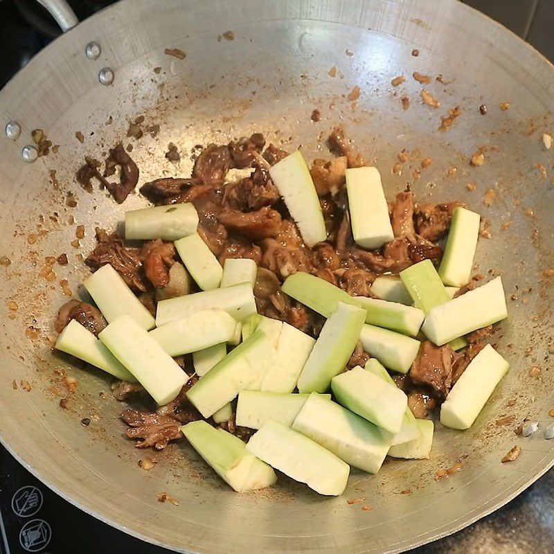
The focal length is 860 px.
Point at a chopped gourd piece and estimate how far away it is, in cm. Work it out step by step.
Location: (300, 458)
Edge pixels: (255, 433), (345, 484)
Span in the image = √((345 − 255)² + (484 − 433)²) = 103 px
True span ≈ 5.9 cm
Depth = focal length × true span ÷ span in the image = 860 × 5.9 ÷ 103 = 49.3 cm
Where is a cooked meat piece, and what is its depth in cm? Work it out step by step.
Location: (118, 259)
Edge pixels: (96, 240), (147, 286)
Span in the image = √((147 − 96)² + (286 − 240)²) = 69 px
True span ≈ 4.5 cm
Depth = focal length × true span ÷ span in the image = 860 × 4.5 ÷ 69 = 56.1 cm
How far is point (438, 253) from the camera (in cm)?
58.5
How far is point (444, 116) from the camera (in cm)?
60.0
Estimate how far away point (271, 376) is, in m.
0.521
